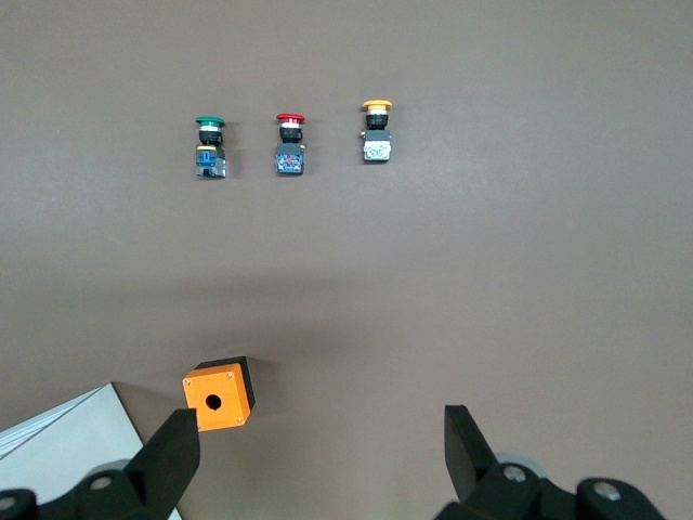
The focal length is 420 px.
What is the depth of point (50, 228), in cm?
60.8
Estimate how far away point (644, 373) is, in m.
0.613
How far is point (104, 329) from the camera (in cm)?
62.5
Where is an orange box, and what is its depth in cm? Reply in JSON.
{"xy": [218, 389], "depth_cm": 56.5}
